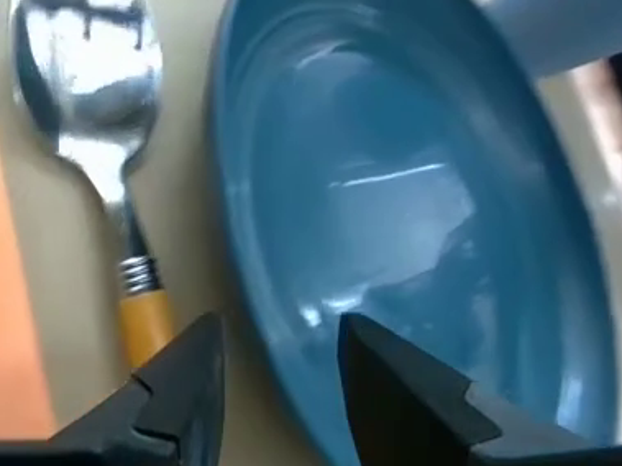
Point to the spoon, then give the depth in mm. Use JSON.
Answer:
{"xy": [94, 81], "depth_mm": 143}

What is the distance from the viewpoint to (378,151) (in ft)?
0.760

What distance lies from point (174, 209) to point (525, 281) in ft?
0.640

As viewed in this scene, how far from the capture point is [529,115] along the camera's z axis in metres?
0.288

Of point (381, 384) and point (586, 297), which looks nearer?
point (381, 384)

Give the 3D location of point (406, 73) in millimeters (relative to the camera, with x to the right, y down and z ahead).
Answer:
(43, -73, 251)

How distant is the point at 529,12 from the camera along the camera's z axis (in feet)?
1.029

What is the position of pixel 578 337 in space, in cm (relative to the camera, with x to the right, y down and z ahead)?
(12.9, 5.1, 27.2)

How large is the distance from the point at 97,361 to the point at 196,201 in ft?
0.192

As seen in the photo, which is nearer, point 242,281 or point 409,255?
point 242,281

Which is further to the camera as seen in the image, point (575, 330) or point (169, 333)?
point (575, 330)

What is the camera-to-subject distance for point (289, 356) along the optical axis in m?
0.135

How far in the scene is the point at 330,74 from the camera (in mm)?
219

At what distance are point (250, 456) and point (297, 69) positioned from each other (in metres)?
0.139

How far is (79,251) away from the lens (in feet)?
0.434

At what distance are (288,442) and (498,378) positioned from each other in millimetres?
124

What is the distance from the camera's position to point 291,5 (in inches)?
7.76

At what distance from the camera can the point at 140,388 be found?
0.069 metres
